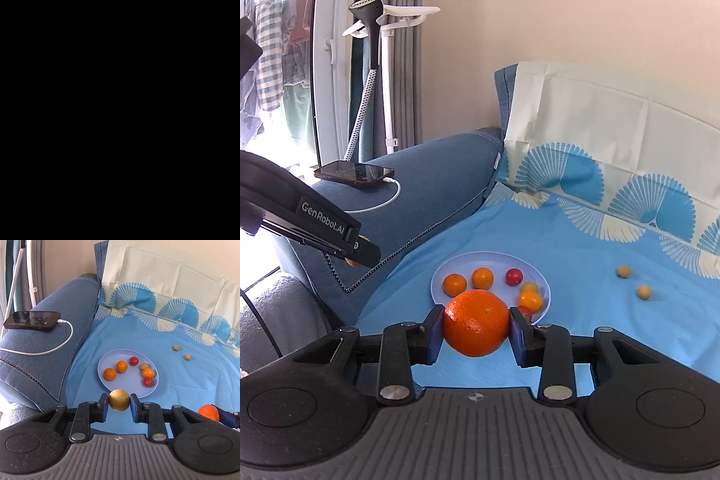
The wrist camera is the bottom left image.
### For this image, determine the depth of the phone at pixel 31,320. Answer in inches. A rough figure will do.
11 in

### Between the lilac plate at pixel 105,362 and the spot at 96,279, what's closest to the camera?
the lilac plate at pixel 105,362

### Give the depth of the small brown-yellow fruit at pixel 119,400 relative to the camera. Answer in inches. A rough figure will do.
5 in

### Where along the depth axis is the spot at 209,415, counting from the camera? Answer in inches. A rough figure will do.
5 in

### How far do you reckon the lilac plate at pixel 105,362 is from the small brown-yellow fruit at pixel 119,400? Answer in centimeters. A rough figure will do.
32 cm

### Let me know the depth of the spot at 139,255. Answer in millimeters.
549 mm

